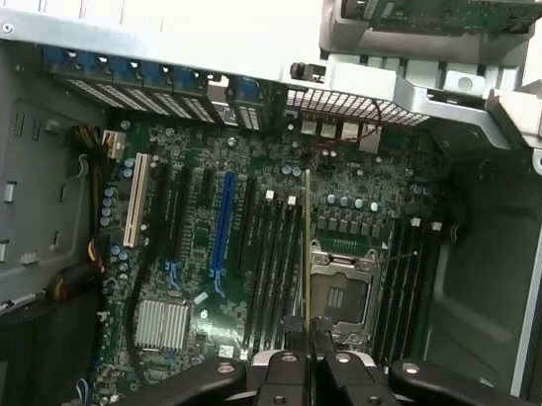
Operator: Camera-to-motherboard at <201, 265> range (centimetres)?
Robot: The depth is 37.3 cm.
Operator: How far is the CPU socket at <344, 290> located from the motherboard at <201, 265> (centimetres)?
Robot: Just about 13.9 cm.
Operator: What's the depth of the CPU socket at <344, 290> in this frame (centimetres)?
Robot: Close to 36.9 cm.
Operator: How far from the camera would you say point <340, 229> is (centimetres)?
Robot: Around 36.4 cm.
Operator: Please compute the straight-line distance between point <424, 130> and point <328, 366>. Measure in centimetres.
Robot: It's about 28.5 cm.
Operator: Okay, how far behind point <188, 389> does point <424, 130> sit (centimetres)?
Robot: It's 24.9 cm farther away.
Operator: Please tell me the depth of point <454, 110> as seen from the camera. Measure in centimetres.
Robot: 23.4 cm or so.
